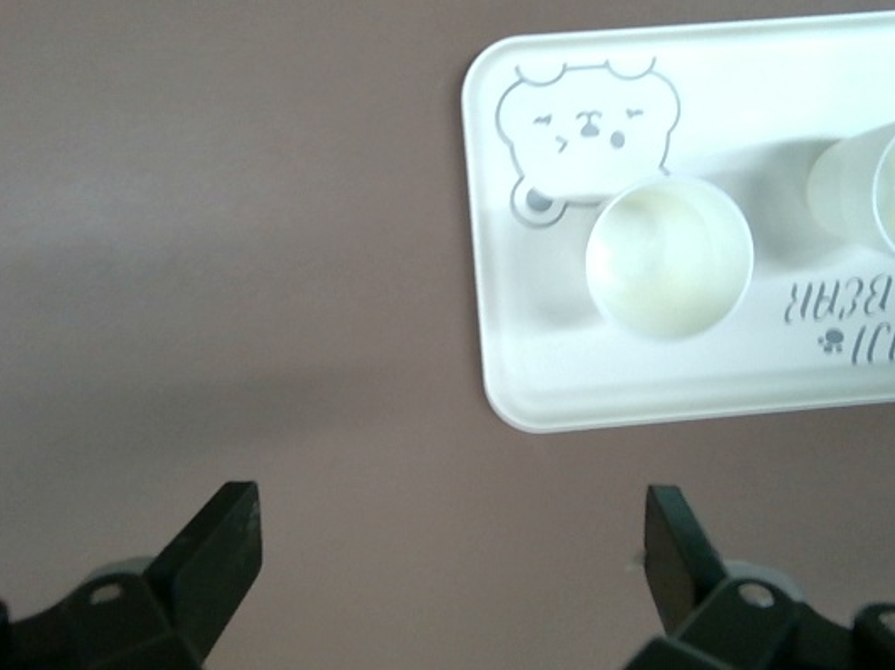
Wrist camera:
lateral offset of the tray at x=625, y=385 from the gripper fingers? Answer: right: 0.088m
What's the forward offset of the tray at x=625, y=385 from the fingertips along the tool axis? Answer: 0.222m
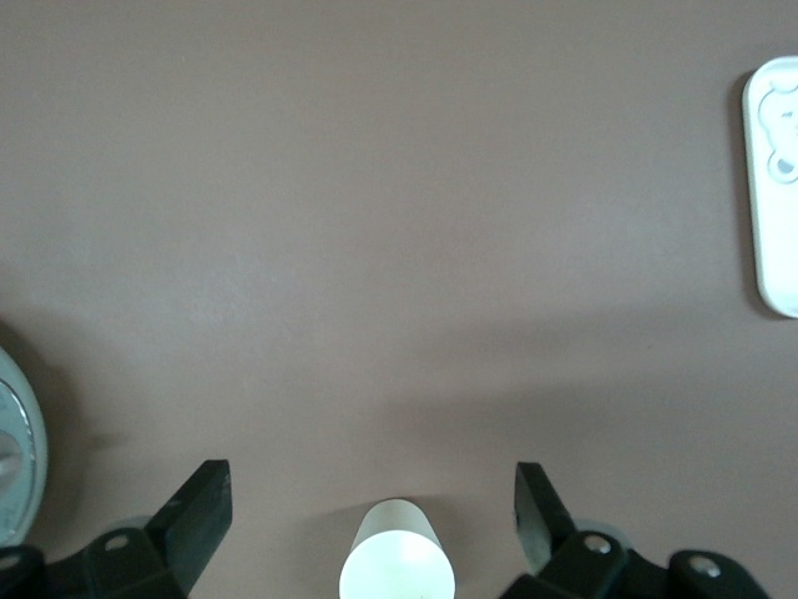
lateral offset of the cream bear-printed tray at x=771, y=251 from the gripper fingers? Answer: right: 0.329m
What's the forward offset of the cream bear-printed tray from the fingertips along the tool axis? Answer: 0.260m
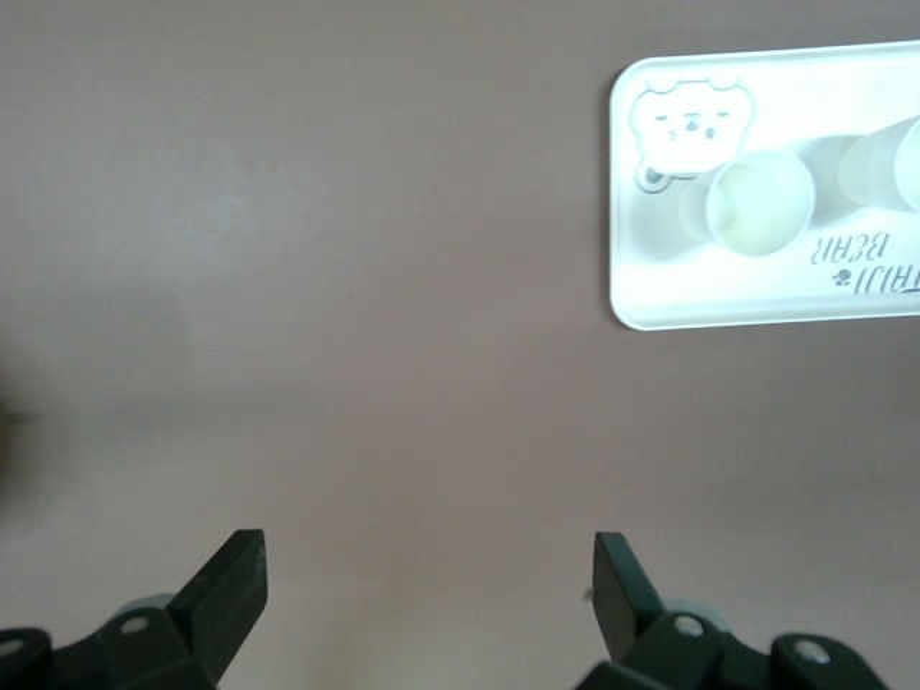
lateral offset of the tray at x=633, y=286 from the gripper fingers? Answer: right: 0.158m
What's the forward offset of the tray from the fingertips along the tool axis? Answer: 0.335m
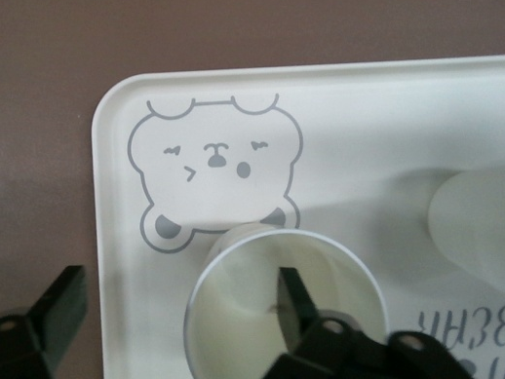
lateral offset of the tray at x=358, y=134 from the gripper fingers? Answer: right: 0.103m
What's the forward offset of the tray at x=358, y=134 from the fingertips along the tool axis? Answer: 0.069m
